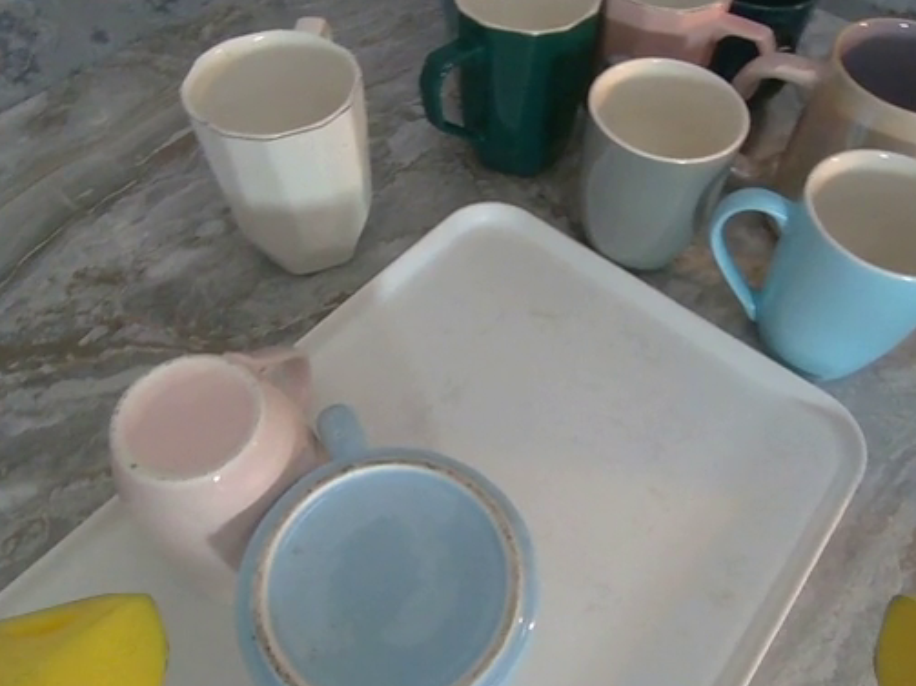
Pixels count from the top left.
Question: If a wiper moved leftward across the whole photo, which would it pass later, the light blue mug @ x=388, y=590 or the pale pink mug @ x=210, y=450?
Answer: The pale pink mug

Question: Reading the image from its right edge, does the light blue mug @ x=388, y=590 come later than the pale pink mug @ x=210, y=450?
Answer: No

